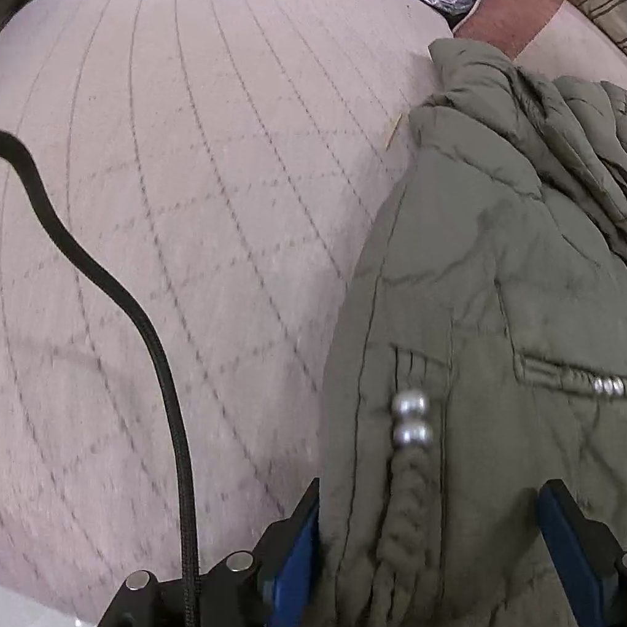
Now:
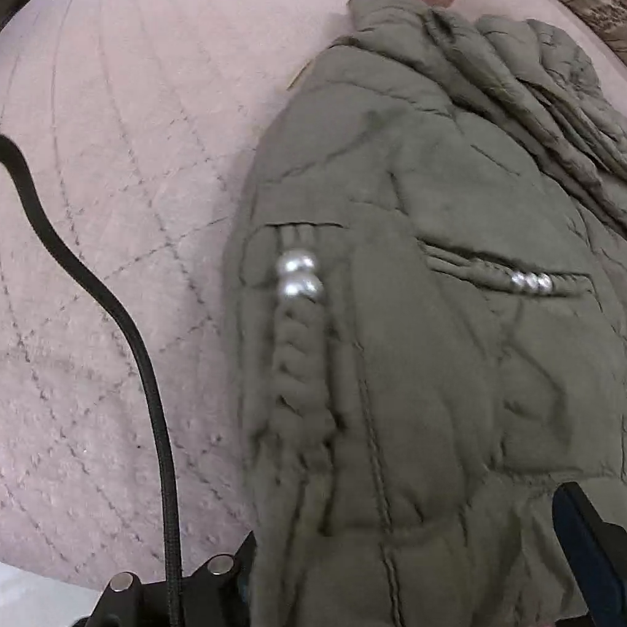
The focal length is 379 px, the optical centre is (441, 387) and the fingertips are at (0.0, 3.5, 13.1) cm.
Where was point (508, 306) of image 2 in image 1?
[588, 410]
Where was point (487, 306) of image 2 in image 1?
[571, 411]
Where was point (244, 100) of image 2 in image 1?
[344, 161]
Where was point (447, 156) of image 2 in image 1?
[545, 257]
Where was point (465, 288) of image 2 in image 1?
[555, 398]
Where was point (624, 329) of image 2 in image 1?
out of view
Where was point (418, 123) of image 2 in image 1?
[521, 220]
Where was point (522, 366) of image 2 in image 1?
[595, 467]
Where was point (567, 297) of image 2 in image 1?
out of view
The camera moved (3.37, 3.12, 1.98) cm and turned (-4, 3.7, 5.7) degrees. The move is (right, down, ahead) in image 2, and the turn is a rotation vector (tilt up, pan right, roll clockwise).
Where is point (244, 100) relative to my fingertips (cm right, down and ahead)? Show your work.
In image 1: (344, 161)
Lens distortion: too large to triangulate
Depth ≈ 14.4 cm
Right of the camera ≈ -11.0 cm
Down from the camera ≈ -16.1 cm
From the fingertips = (right, down, depth) − fingertips = (-11.0, -16.1, 14.4) − (0.0, 3.5, 13.1) = (-11.0, -19.6, 1.3) cm
Would the fingertips close on that exact spot? no
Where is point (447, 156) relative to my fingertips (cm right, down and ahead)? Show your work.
In image 1: (545, 257)
Lens distortion: too large to triangulate
Depth ≈ 17.5 cm
Right of the camera ≈ 0.4 cm
Down from the camera ≈ -12.3 cm
From the fingertips = (right, down, depth) − fingertips = (0.4, -12.3, 17.5) − (0.0, 3.5, 13.1) = (0.4, -15.8, 4.4) cm
Would the fingertips close on that exact spot? no
